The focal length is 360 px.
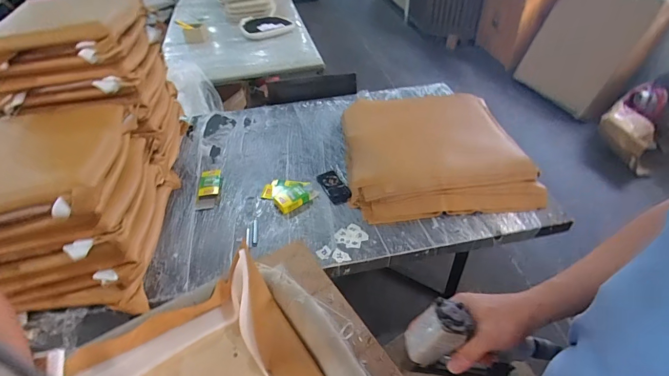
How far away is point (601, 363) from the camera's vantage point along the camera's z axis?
0.871ft

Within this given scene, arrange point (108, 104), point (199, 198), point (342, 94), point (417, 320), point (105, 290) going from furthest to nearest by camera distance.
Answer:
1. point (342, 94)
2. point (199, 198)
3. point (108, 104)
4. point (105, 290)
5. point (417, 320)

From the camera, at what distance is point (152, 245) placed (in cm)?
111.8

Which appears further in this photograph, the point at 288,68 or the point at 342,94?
the point at 288,68

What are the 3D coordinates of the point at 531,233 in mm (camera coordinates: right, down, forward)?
(654, 152, 1207)

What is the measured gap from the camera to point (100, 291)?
1.029 meters

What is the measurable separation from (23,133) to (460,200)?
52.73 inches

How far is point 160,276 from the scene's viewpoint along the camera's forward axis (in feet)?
3.649

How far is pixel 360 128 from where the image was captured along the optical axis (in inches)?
55.08

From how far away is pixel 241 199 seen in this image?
135.6 cm

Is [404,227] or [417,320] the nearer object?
[417,320]

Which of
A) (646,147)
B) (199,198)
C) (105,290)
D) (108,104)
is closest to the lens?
(105,290)

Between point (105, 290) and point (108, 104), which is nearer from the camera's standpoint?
point (105, 290)

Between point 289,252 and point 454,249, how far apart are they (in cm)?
63.0

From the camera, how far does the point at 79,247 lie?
89.7 centimetres

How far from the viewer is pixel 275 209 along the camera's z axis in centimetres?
130.4

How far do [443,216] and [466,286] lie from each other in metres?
0.968

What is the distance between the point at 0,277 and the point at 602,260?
1.262 m

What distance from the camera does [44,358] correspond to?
1.746 ft

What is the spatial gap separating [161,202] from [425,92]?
133.5 centimetres

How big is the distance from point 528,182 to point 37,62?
1614mm

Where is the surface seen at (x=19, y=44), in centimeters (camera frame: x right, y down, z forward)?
(-91.4, -41.7, 105.4)

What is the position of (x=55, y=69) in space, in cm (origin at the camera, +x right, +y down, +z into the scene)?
(-85.0, -35.9, 110.5)
